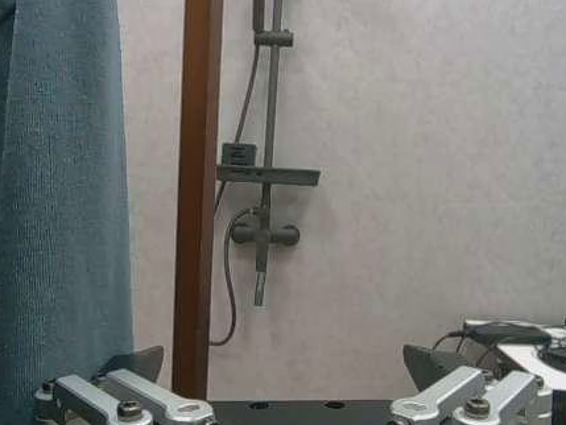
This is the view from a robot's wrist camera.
The image puts the spot at pixel (414, 260) at a depth of 4.9 ft.
The distance of the spot at pixel (317, 192) from the spot at pixel (405, 44) is about 1.5 ft.
From the viewpoint of this photo, the spot at pixel (405, 44) is 4.8 ft away.
The spot at pixel (135, 37) sits 4.8 ft from the camera.
The spot at pixel (405, 207) has a depth from the camera of 4.8 ft.
